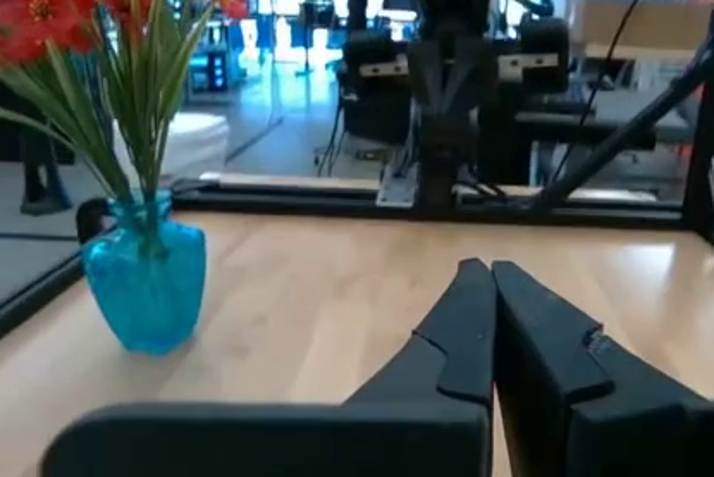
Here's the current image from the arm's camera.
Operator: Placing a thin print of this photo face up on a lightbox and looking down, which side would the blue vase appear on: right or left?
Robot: left
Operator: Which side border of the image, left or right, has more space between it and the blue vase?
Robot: right
